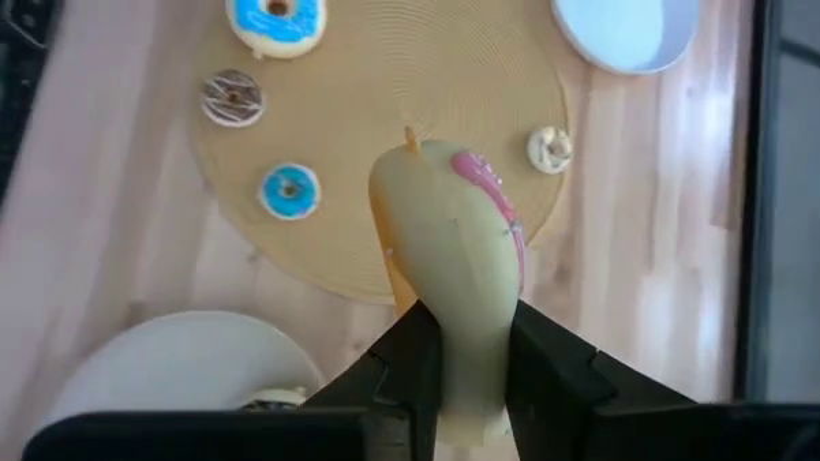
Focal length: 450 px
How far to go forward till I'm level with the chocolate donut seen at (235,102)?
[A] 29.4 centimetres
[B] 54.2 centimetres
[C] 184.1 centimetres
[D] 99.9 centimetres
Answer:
A
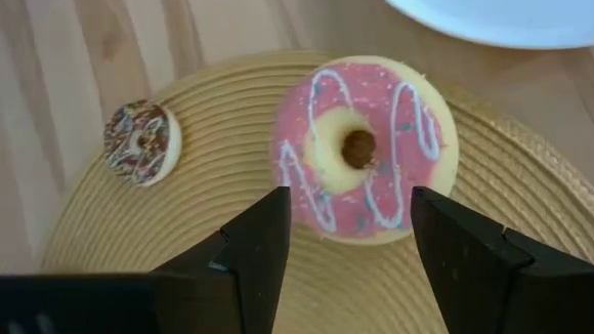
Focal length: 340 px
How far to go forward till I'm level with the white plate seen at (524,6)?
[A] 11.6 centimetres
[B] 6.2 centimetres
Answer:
B
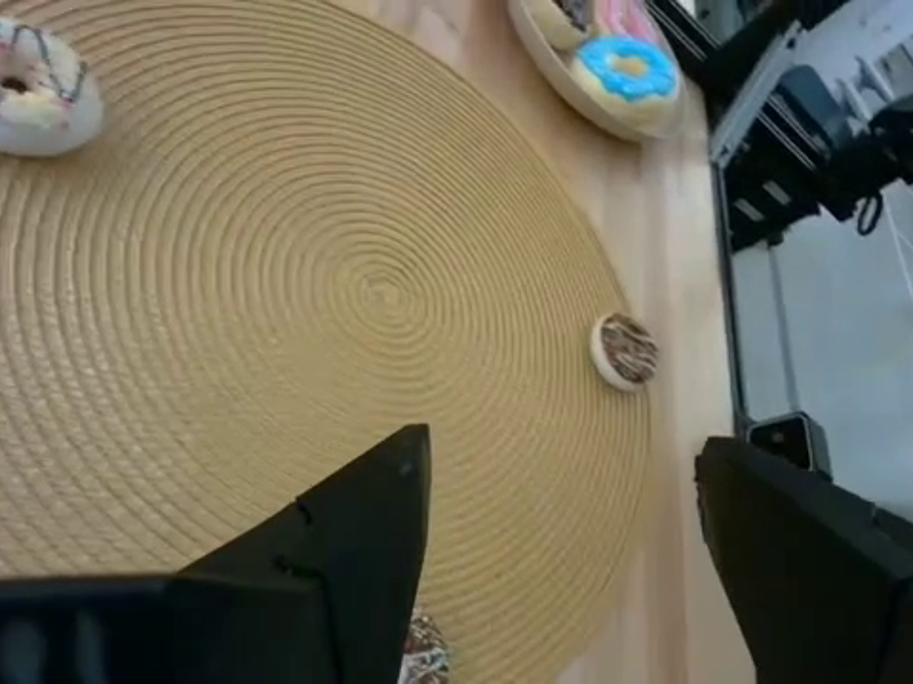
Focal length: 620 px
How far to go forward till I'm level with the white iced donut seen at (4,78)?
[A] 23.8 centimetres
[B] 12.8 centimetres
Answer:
B
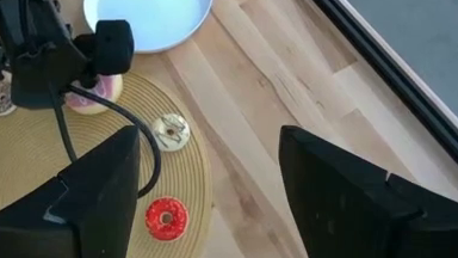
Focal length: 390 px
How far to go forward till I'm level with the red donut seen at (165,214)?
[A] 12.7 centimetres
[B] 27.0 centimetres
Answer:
B
